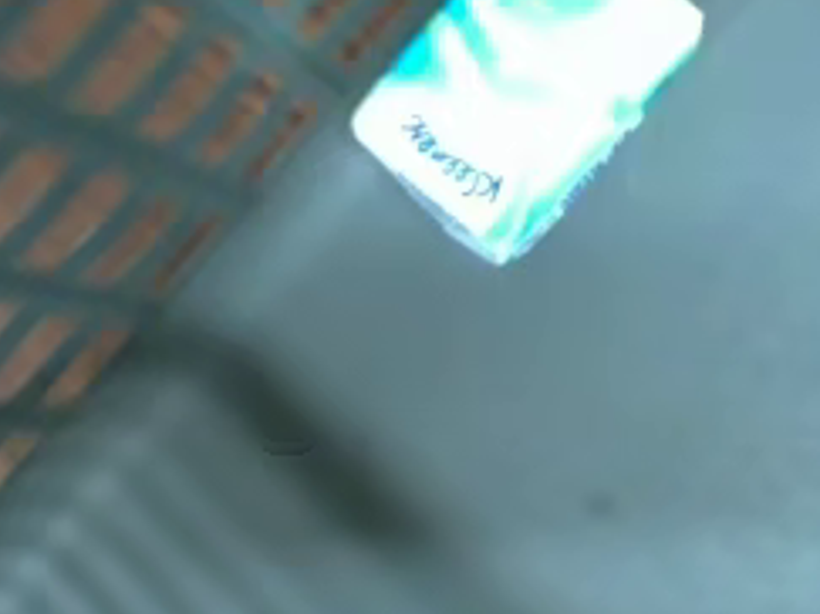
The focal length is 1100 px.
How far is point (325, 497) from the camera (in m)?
0.28
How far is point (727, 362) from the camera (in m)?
0.27
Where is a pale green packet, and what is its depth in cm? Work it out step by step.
Pixel: (497, 113)
Opposite edges: (441, 10), (611, 149)
Size in pixels = sqrt((611 - 441)^2 + (149 - 10)^2) = 220 px
Real size: about 5.2 cm
Distance = focal length * real size / size in pixels = 1100 * 5.2 / 220 = 26.0 cm
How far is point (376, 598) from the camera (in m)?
0.27
